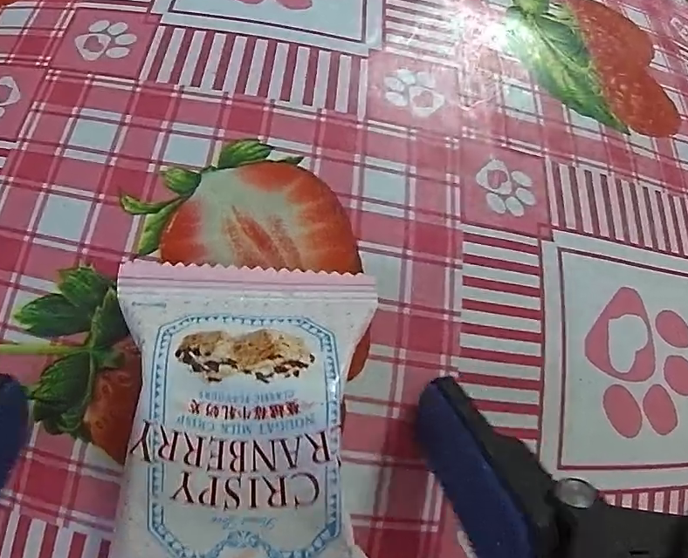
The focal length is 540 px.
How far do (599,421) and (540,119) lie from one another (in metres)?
0.096

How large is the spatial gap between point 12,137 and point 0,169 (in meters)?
0.011

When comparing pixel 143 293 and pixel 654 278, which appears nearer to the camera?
pixel 143 293

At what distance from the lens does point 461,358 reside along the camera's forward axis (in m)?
0.132

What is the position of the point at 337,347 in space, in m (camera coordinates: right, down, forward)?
(-0.001, 0.014, 0.108)

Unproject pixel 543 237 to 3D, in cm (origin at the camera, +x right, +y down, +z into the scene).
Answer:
(5.9, -1.1, 15.0)

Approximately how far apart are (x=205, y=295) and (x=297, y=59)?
8.3 cm

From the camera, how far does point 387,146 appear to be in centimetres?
15.0

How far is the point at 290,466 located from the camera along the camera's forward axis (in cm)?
9.5

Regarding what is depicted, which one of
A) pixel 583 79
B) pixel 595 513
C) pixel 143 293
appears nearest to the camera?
pixel 595 513

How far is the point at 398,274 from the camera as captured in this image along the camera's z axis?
0.137 metres

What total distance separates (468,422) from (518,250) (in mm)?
64

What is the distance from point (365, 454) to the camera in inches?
4.70

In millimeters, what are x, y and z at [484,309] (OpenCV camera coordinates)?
(37, 8, 138)

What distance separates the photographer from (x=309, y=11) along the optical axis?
0.164m

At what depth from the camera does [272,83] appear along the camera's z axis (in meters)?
0.150

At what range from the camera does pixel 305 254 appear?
0.133m

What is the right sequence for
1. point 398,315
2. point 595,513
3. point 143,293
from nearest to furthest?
1. point 595,513
2. point 143,293
3. point 398,315

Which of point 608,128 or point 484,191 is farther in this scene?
point 608,128

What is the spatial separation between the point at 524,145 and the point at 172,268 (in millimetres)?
113

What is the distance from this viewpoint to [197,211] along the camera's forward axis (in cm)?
13.1

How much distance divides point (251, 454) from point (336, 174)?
78mm
